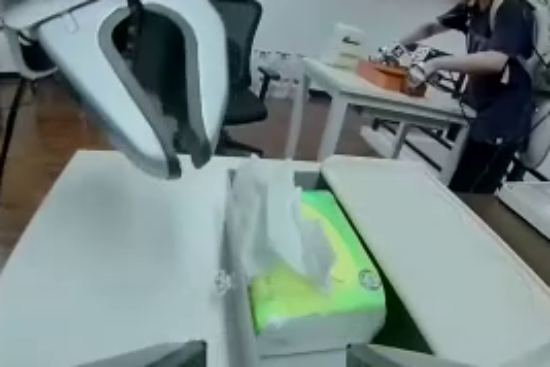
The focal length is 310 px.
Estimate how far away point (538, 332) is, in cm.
16.7
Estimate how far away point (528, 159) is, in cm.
128.1
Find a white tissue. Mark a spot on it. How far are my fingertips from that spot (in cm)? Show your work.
Where the fingertips would meet: at (251, 342), depth ≈ 10.7 cm
White tissue: at (275, 234), depth ≈ 20.9 cm
Ahead = object depth - fingertip depth = 20.9 - 10.7 = 10.2 cm
Right of the fingertips ≈ 1.0 cm
Down from the fingertips ≈ -2.7 cm
Distance = √(ahead² + right² + down²) = √(10.2² + 1.0² + (-2.7)²) = 10.6 cm
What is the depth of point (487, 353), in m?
0.154
